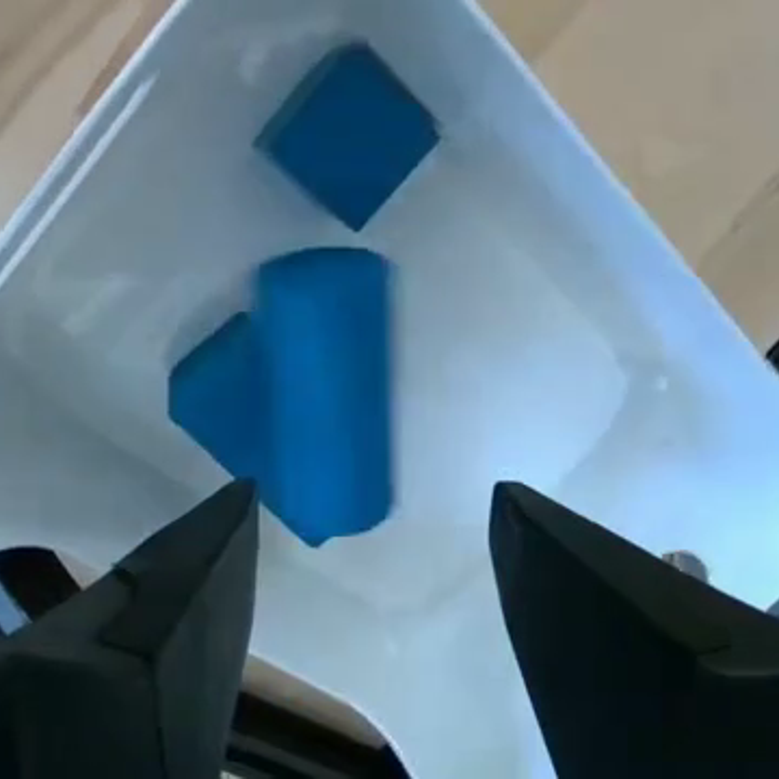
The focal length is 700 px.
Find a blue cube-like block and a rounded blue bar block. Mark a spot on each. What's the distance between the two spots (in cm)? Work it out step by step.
Blue cube-like block: at (349, 133), depth ~ 16.9 cm
Rounded blue bar block: at (327, 412), depth ~ 18.2 cm
Difference across the image ~ 6.8 cm
Depth difference = 18.2 - 16.9 = 1.3 cm
Straight-line distance = sqrt(difference across the image**2 + depth difference**2) = sqrt(6.8**2 + 1.3**2) = 6.9 cm
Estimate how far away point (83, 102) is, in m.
0.18
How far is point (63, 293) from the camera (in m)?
0.19
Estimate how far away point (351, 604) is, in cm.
25.2
